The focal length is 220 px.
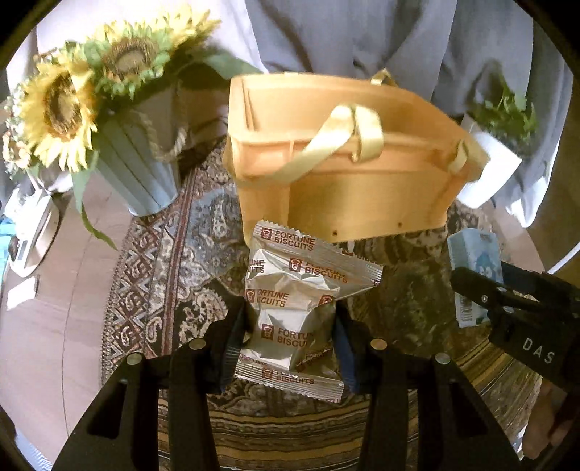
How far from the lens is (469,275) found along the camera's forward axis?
112 mm

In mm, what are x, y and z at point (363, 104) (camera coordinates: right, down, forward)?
(115, -214, 272)

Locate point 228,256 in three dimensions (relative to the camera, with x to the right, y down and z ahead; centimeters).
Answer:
(-6.5, 1.2, 24.2)

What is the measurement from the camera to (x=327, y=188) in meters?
0.194

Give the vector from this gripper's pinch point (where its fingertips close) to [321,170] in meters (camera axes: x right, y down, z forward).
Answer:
(0.027, -0.094, 0.035)

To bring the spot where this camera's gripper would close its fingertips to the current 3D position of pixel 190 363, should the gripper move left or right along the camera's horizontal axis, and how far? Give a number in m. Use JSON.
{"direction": "left", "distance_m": 0.032}

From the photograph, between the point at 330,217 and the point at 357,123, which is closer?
the point at 357,123

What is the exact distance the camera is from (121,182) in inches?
7.96

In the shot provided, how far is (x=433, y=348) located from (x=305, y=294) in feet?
0.668

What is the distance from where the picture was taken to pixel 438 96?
0.324m

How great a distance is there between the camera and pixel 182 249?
9.61 inches

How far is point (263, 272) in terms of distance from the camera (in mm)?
104

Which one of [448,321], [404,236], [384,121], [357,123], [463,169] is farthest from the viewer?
[384,121]

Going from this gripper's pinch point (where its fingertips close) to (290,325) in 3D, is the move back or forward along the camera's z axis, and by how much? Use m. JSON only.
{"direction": "back", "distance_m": 0.043}

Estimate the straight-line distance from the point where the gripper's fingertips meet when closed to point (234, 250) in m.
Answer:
0.134

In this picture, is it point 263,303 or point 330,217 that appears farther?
point 330,217

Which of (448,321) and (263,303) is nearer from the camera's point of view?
(263,303)

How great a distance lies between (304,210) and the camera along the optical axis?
0.216 metres

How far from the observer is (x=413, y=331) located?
0.661 ft

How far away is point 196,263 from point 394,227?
0.802 feet

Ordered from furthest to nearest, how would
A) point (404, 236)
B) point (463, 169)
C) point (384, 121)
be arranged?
1. point (384, 121)
2. point (404, 236)
3. point (463, 169)

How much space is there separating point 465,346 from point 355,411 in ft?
0.529

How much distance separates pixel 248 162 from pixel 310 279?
9.3cm

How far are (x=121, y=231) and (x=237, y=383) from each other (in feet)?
0.843

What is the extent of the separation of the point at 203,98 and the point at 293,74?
0.160 metres

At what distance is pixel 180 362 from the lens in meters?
0.061

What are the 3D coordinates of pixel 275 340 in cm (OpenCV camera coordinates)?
(-0.5, 4.0, 8.9)
